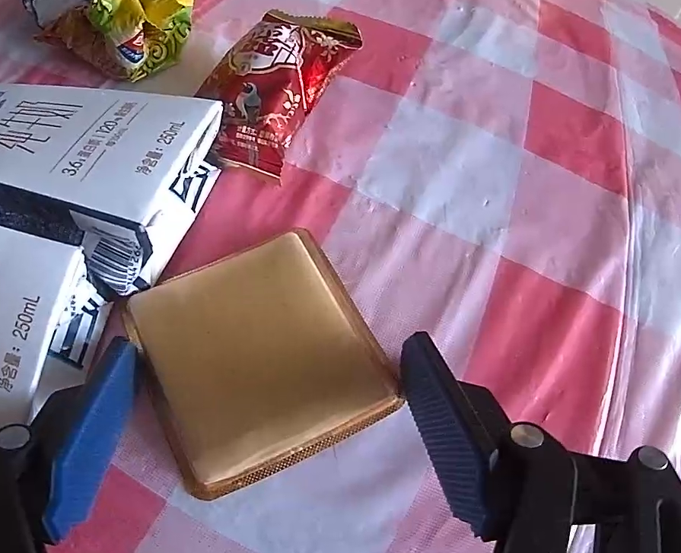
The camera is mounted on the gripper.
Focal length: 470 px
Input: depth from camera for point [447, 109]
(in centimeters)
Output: Around 18.7 centimeters.
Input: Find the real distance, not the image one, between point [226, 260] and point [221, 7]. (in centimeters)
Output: Around 16.0 centimeters.
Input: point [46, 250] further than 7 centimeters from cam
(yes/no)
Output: Yes.
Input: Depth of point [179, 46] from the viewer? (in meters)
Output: Around 0.172 meters.
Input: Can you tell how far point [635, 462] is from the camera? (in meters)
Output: Around 0.071 meters.
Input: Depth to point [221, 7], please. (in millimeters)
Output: Around 209 millimeters.
